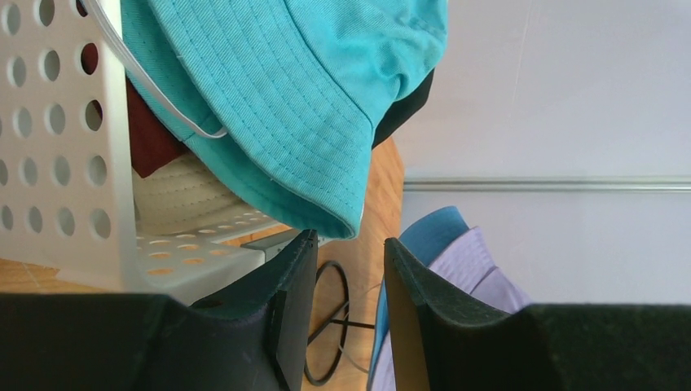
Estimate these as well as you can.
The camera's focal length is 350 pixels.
If this image were displayed normally, would the beige hat at x=186, y=201 show up on the right or left half?
(1) right (2) left
(2)
If the beige hat at x=186, y=201 were pushed a little toward the left edge of the frame, would it get farther from the centre?
(1) no (2) yes
(2)
